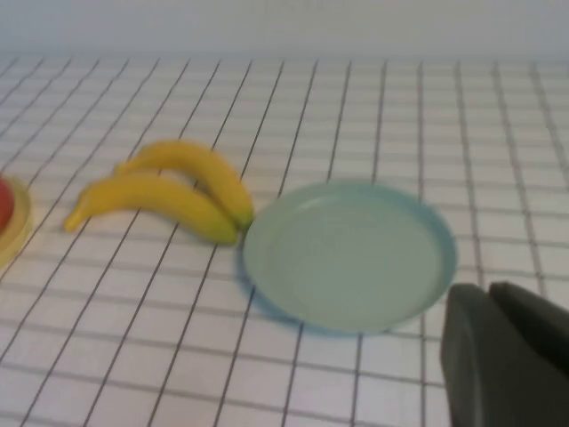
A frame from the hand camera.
Operator: To put the yellow plate at (12, 237) where the blue-green plate at (350, 257) is, should it go right or left in the photo?
Robot: right
Operator: Is the blue-green plate at (350, 257) over 0.3 metres across? Yes or no?
Robot: no
Operator: Which way must the yellow plate at (12, 237) move to reach the banana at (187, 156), left or right?
Robot: right
Operator: To head to the yellow plate at (12, 237), should the banana move down or up in the image?
Robot: down
